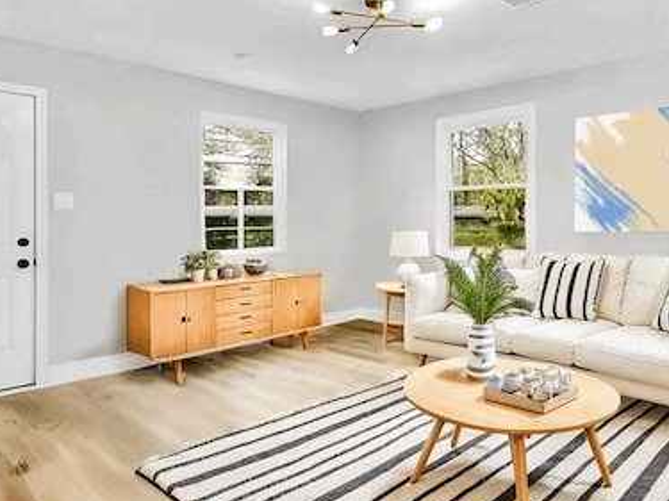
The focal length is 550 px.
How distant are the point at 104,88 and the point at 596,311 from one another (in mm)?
4034

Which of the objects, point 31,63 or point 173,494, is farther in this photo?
point 31,63

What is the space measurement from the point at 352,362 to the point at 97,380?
1.87 metres

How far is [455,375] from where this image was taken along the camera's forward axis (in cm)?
267

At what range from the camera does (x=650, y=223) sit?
382 centimetres

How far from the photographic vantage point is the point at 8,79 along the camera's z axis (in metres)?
4.05

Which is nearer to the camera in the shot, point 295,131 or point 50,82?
point 50,82

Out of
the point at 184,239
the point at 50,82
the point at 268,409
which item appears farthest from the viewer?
the point at 184,239

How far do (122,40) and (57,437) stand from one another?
258 cm

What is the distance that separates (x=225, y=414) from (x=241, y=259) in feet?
6.91

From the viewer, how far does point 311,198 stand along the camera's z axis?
5.90m

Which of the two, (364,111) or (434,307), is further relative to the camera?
(364,111)

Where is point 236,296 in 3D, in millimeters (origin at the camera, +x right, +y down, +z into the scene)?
(-771, 369, 4688)

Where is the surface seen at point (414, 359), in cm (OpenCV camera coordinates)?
(69, 90, 455)

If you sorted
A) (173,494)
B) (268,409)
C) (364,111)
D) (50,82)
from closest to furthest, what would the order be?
(173,494), (268,409), (50,82), (364,111)

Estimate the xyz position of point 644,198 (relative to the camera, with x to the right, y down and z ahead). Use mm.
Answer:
(2357, -390, 3835)

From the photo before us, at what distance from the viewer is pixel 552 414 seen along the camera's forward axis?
83.1 inches

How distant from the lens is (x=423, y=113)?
220 inches

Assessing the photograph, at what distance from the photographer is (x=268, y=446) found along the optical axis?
296 centimetres

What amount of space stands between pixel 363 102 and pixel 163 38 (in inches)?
92.6

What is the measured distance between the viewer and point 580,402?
2218mm

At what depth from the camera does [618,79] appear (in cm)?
398

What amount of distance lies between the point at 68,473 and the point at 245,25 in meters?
2.69
